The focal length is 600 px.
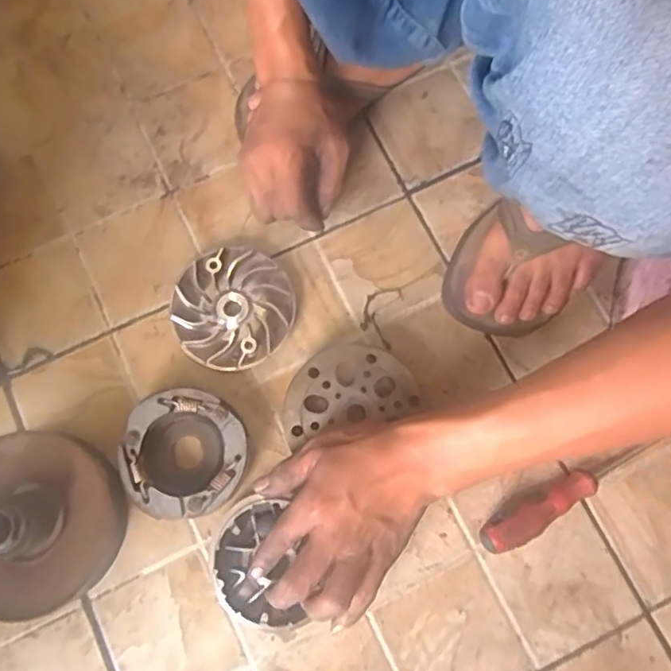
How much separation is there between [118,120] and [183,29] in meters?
0.12

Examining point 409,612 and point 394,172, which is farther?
point 394,172

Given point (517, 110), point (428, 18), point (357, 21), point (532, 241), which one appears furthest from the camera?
point (532, 241)

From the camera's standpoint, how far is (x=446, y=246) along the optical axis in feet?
1.85

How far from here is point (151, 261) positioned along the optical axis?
1.770 feet

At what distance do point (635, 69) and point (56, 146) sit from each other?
1.784 feet

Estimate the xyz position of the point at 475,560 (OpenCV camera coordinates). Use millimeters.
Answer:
(111, 182, 503)

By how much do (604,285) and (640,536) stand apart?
216 mm

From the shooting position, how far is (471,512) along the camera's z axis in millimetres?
511

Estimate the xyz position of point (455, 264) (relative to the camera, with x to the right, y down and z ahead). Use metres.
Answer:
(0.105, -0.064, 0.546)

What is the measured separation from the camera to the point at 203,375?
526 millimetres

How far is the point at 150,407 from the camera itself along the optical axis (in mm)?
482

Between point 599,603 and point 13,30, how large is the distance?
75.4 centimetres

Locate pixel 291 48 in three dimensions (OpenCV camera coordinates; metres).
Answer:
(-0.036, -0.227, 0.469)

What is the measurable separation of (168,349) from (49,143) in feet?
0.78

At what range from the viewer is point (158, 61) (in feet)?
1.91

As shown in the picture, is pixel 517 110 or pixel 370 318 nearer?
pixel 517 110

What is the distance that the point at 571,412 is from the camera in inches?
14.56

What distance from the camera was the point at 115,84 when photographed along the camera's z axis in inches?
22.73

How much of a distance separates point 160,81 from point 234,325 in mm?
264

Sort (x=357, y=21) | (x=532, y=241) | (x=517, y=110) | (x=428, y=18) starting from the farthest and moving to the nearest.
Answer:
(x=532, y=241) → (x=428, y=18) → (x=357, y=21) → (x=517, y=110)

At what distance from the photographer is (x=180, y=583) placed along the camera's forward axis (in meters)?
0.49

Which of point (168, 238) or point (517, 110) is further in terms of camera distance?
point (168, 238)
